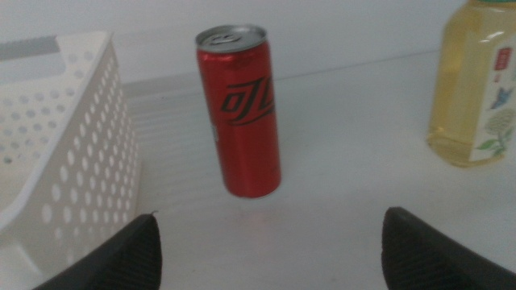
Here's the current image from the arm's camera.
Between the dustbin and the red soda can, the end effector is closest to the dustbin.
